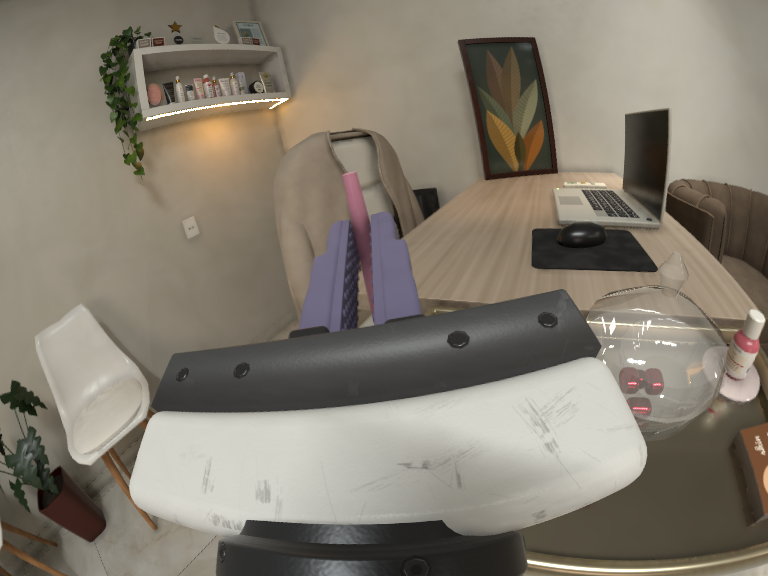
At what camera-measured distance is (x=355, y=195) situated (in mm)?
135

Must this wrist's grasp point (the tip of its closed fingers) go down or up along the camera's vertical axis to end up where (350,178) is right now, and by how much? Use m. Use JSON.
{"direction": "up", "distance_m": 0.023}

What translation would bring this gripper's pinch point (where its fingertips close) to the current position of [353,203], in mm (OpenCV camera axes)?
(-4, -12, -13)

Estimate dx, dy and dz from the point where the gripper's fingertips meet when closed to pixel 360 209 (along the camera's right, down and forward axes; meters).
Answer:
(-0.001, -0.009, -0.012)

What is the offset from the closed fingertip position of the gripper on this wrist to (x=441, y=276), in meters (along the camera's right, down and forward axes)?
(0.097, 0.010, 0.300)

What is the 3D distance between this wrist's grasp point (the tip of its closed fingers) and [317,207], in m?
0.600

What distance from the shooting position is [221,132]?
143.7 centimetres

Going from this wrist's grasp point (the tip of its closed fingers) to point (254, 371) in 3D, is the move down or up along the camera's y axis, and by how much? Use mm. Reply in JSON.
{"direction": "down", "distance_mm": 47}

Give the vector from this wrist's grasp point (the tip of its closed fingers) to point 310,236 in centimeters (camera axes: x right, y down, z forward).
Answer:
(-16.8, -9.7, 55.6)

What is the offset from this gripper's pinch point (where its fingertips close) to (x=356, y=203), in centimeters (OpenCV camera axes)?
(-0.3, -1.2, -1.3)

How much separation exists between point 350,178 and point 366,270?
0.046 m

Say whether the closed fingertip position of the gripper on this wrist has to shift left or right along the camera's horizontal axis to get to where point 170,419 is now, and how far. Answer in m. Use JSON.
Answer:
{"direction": "left", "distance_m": 0.041}

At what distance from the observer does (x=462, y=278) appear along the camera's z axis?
430 millimetres

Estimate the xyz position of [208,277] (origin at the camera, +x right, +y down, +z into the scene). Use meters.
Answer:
(-0.984, -0.059, 1.490)

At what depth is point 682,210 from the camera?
25.52 inches

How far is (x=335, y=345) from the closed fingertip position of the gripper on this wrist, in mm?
93

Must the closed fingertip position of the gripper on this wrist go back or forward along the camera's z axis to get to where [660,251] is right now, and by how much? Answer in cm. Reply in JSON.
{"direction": "forward", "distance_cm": 20.5}

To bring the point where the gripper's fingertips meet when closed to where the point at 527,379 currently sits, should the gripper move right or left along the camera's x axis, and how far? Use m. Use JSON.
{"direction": "right", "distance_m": 0.036}
